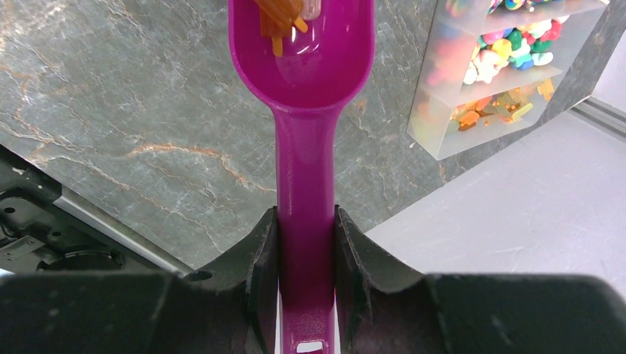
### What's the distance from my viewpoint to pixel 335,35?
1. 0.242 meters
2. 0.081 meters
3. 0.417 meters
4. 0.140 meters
4

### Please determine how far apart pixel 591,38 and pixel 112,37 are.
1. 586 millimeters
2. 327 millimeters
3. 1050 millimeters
1

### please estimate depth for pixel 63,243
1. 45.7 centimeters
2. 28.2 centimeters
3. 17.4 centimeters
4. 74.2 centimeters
2

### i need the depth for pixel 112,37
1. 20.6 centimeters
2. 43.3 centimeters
1

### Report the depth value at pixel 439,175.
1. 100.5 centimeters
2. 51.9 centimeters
2

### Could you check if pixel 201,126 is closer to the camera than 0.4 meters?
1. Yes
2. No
1

